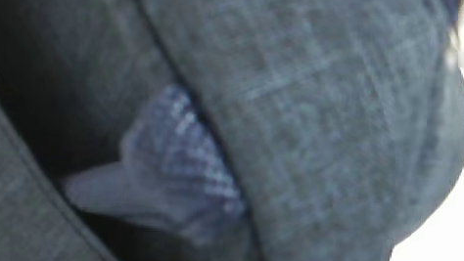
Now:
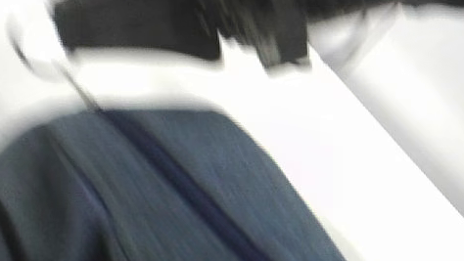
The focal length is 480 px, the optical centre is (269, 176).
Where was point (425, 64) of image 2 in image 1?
out of view
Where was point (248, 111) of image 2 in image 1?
out of view
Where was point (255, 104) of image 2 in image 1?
out of view
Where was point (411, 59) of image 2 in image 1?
out of view
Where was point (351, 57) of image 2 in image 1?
out of view
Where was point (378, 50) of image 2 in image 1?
out of view
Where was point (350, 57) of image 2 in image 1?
out of view
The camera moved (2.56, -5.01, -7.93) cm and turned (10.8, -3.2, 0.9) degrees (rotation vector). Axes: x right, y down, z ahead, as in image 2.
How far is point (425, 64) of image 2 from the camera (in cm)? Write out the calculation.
In image 1: out of view, so can't triangulate
Estimated depth: about 66.4 cm
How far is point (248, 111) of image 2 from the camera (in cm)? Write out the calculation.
In image 1: out of view, so can't triangulate
Estimated depth: about 54.1 cm
